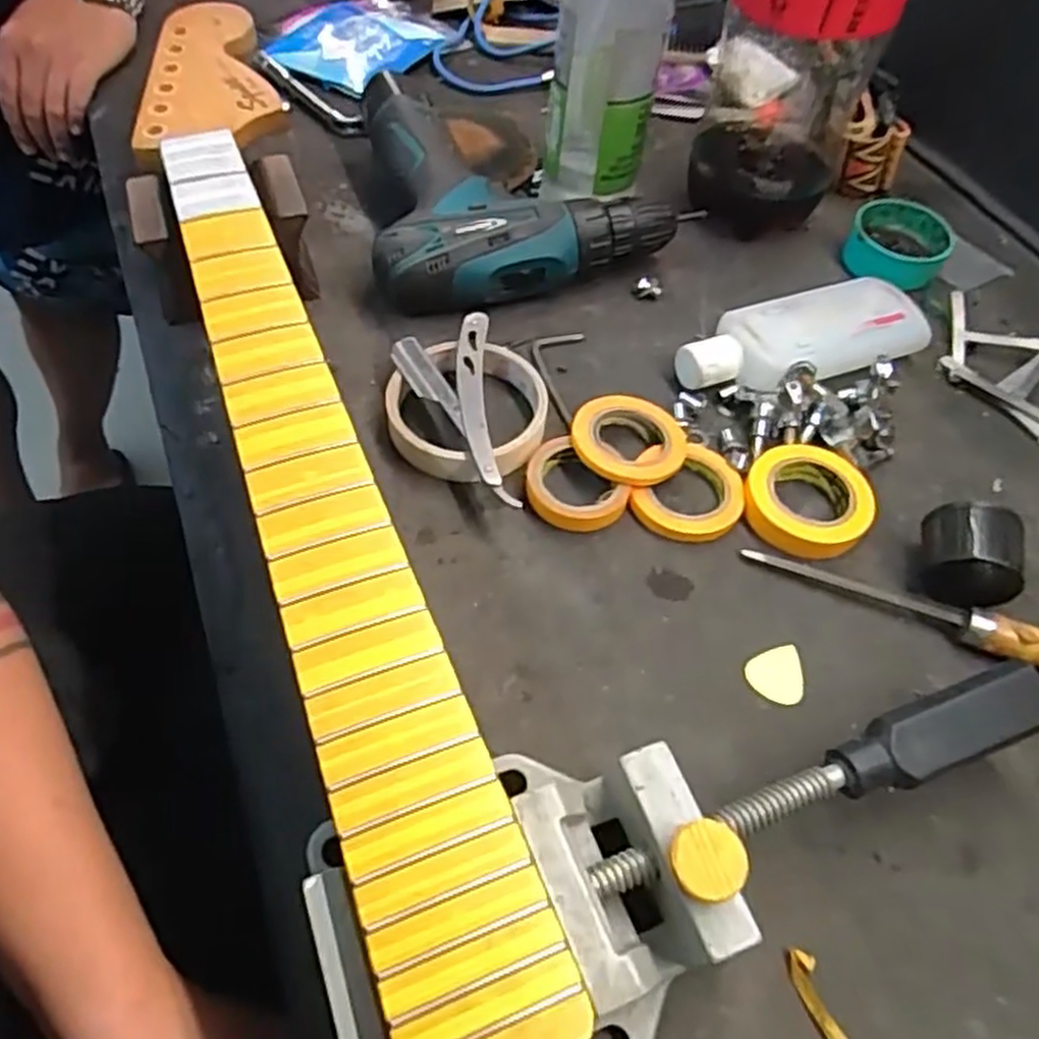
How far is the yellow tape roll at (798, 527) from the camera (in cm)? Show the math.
Opposite edges: (743, 500), (876, 500)
True size ≈ 6.7 cm
Apparent size = 876 − 743 = 133 px
Focal length ≈ 780 px
Distance = focal length × true size / apparent size = 780 × 6.7 / 133 = 39.3 cm
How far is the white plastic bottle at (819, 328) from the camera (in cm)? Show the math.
Opposite edges: (674, 373), (921, 309)
True size ≈ 14.9 cm
Apparent size = √((921 − 674)² + (373 − 309)²) = 255 px
Distance = focal length × true size / apparent size = 780 × 14.9 / 255 = 45.6 cm
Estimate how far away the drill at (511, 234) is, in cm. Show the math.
Opposite edges: (363, 98), (671, 241)
True size ≈ 22.1 cm
Apparent size = √((671 − 363)² + (241 − 98)²) = 340 px
Distance = focal length × true size / apparent size = 780 × 22.1 / 340 = 50.7 cm
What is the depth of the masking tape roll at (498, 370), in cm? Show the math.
Opposite edges: (382, 408), (549, 408)
True size ≈ 8.9 cm
Apparent size = 549 − 382 = 167 px
Distance = focal length × true size / apparent size = 780 × 8.9 / 167 = 41.6 cm
